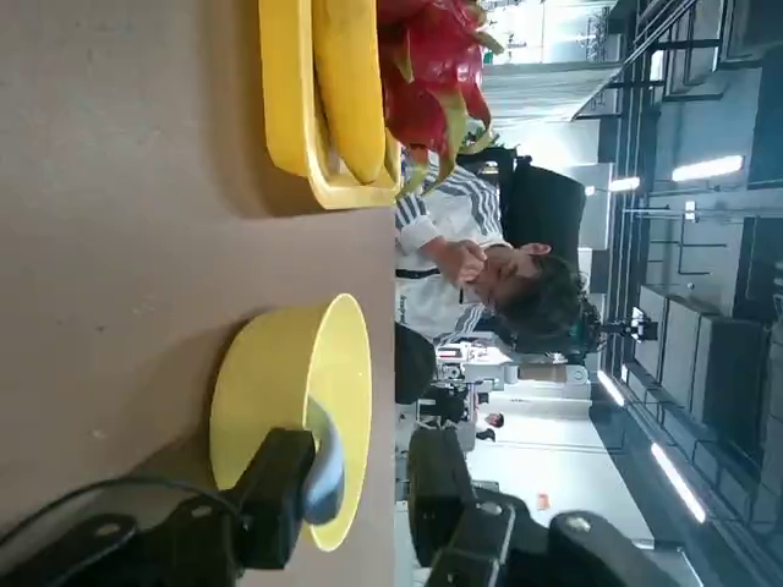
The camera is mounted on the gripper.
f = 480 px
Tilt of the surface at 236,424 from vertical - 15 degrees
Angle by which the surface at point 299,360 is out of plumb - 14 degrees
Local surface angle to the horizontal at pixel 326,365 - 66 degrees
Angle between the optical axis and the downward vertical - 79 degrees
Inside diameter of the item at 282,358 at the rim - 0.111 m
